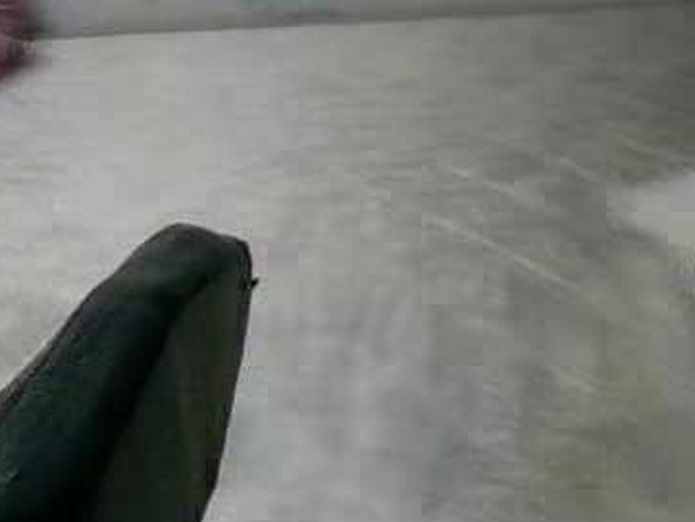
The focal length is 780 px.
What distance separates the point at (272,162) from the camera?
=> It's about 958 millimetres away.
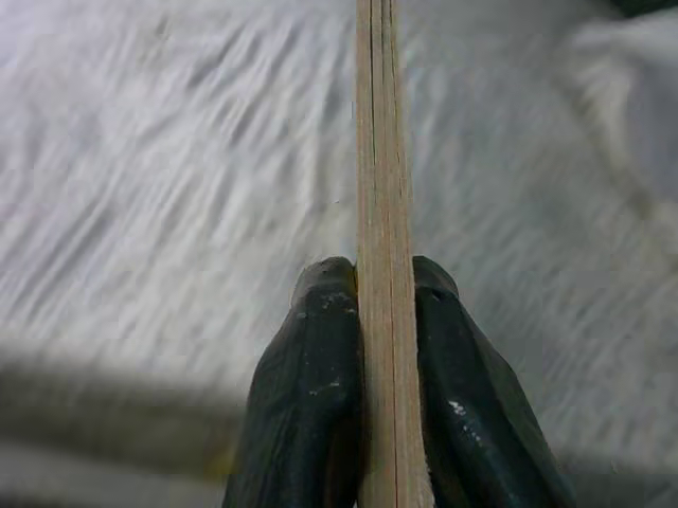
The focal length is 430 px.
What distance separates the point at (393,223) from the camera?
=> It's about 76 millimetres away.
